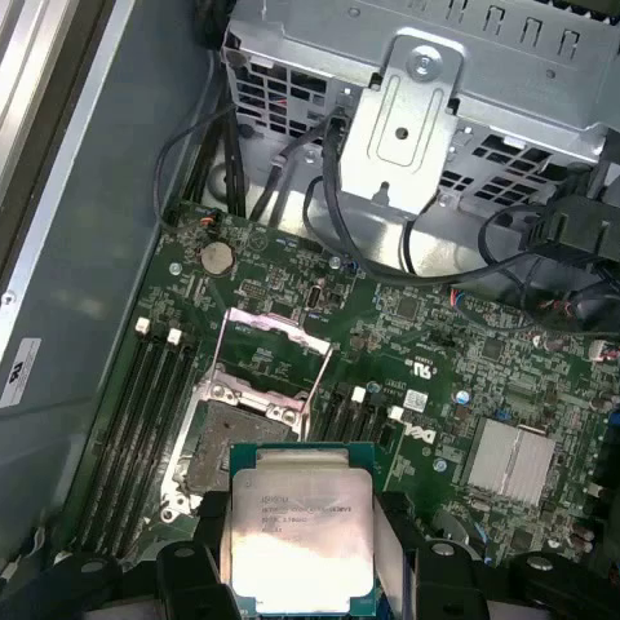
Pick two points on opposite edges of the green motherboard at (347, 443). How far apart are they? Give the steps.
Actual size ≈ 30.1 cm
Edges: (112, 371), (580, 515)
Size in the image = sqrt((580 - 112)^2 + (515 - 371)^2) = 490 px
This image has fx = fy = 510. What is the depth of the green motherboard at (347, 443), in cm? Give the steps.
Distance = focal length * actual size / size in the image = 510 * 30.1 / 490 = 31.3 cm
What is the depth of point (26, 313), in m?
0.185
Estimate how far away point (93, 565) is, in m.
0.107
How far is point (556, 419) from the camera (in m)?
0.314
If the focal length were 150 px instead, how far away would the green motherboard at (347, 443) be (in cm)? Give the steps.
Distance = focal length * actual size / size in the image = 150 * 30.1 / 490 = 9.2 cm
